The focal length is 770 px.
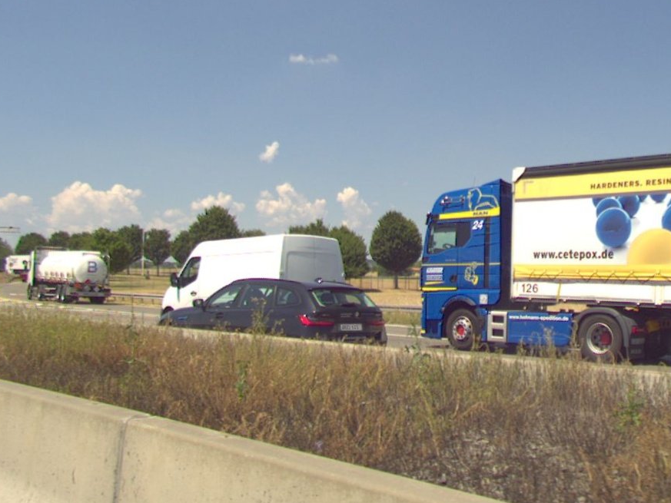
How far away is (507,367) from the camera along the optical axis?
13777 millimetres

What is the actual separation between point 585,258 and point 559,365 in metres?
2.28

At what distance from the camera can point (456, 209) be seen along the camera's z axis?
57.9ft

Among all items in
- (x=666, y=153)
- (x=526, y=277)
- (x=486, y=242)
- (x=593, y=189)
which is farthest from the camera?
(x=486, y=242)

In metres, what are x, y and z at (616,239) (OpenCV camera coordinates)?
(5.48, -0.22, 14.38)

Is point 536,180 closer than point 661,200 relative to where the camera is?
No

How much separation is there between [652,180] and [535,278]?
3703mm

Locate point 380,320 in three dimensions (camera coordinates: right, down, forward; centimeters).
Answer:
(63, 90, 1030)

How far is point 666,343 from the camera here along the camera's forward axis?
13.5m

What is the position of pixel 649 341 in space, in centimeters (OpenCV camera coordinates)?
(605, 168, 1407)

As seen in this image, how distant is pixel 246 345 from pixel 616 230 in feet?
30.8

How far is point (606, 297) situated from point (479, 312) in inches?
120

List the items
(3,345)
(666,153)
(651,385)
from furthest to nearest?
(666,153) → (651,385) → (3,345)

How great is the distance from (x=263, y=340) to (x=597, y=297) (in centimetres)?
902

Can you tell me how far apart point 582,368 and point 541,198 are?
12.6ft

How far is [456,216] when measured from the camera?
17481 millimetres

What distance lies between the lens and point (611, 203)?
47.5 ft

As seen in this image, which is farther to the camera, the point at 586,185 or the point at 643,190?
the point at 586,185

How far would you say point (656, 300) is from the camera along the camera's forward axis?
537 inches

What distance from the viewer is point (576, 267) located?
1501 cm

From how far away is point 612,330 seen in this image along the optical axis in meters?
14.6

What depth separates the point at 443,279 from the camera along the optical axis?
57.8 ft

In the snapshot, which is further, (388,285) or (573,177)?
(573,177)
